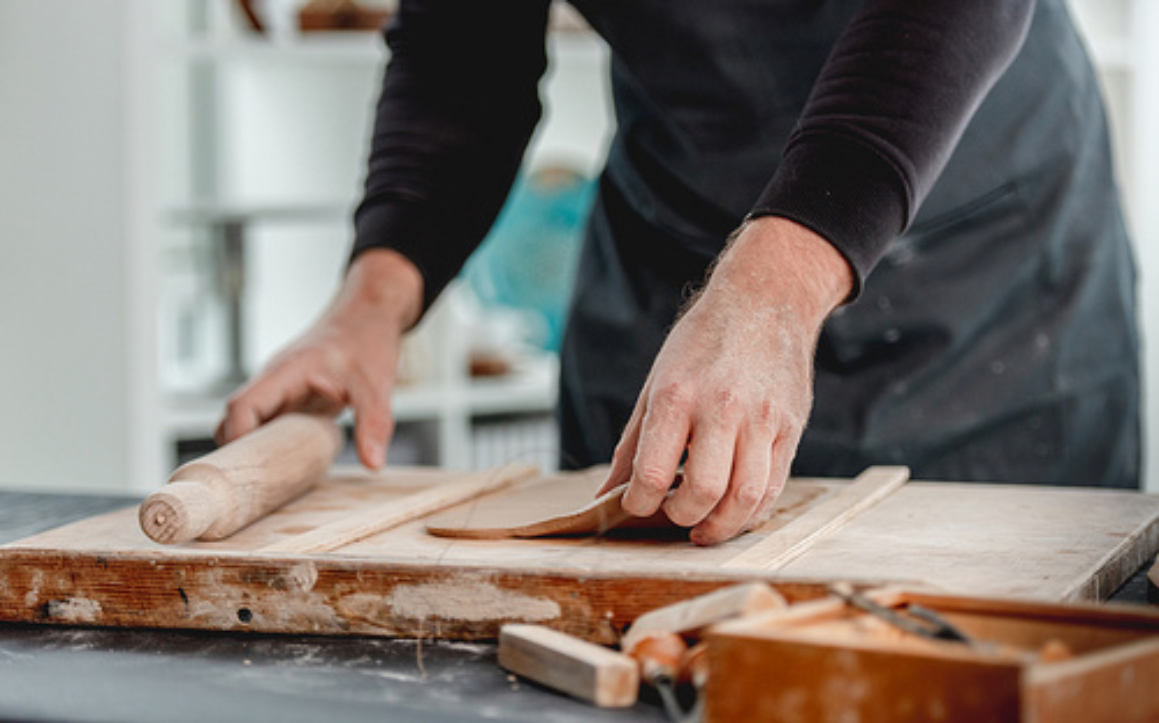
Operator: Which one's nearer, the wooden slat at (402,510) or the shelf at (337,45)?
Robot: I'd say the wooden slat.
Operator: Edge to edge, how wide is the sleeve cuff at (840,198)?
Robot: Looks like 0.08 metres.
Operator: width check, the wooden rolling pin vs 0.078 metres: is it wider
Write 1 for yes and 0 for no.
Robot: 0
